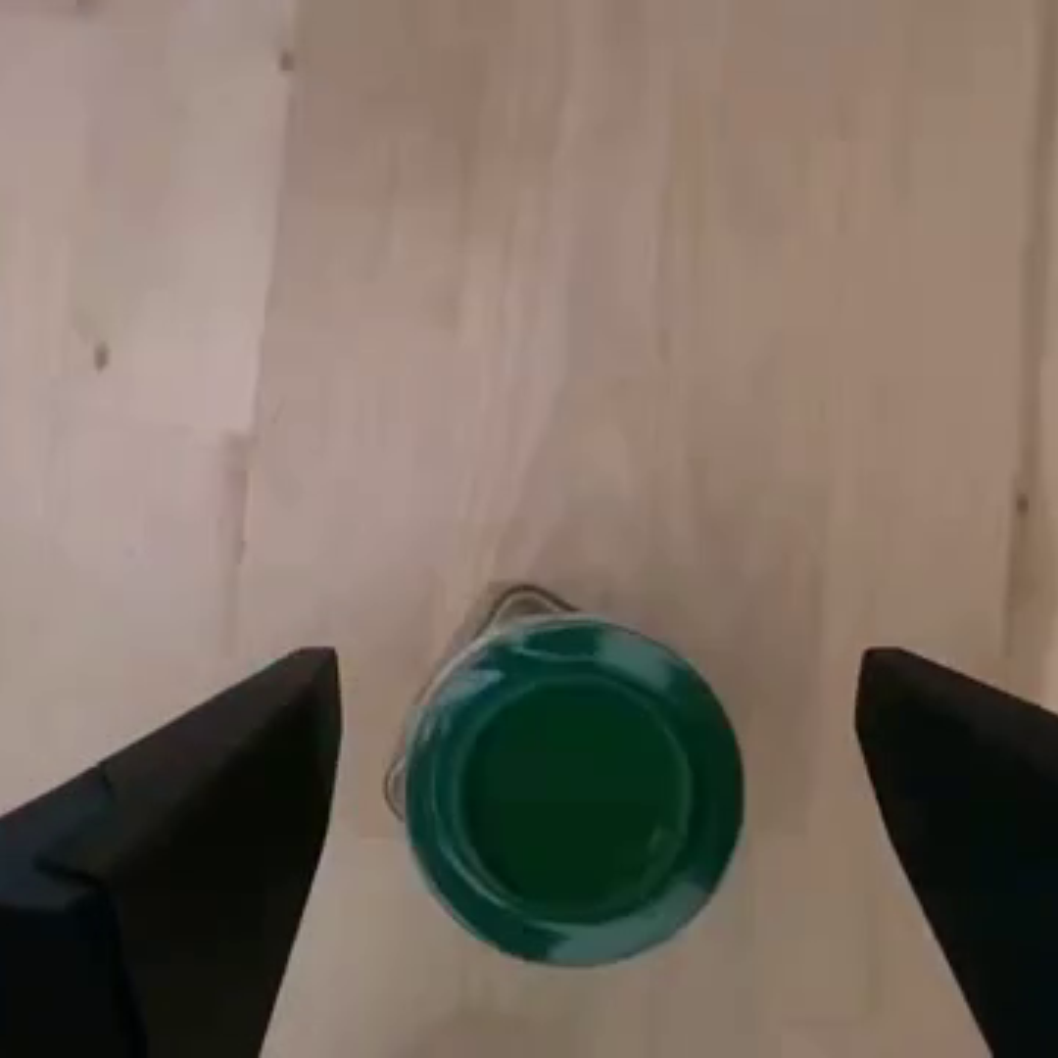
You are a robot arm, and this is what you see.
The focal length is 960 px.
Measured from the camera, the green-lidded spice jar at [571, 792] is 12.0 centimetres away.
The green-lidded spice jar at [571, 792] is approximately 4.5 centimetres in width.
